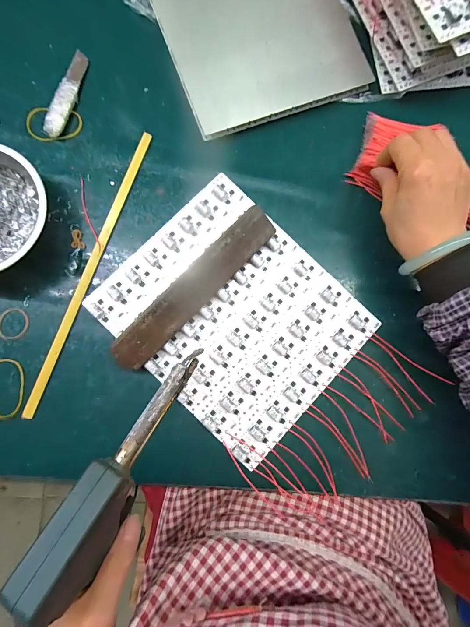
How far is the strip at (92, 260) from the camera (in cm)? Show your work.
Edges: (148, 133), (25, 418)
Actual span across the line of sight ≈ 32.0 cm
Span in the image = √((148 - 25)² + (418 - 133)²) = 310 px
Focal length ≈ 300 px
Distance from the camera = focal length × actual span / span in the image = 300 × 32.0 / 310 = 31.0 cm
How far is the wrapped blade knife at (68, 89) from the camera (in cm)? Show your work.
Edges: (84, 55), (48, 136)
Actual span across the line of sight ≈ 9.7 cm
Span in the image = √((84 - 48)² + (136 - 55)²) = 89 px
Distance from the camera = focal length × actual span / span in the image = 300 × 9.7 / 89 = 32.7 cm
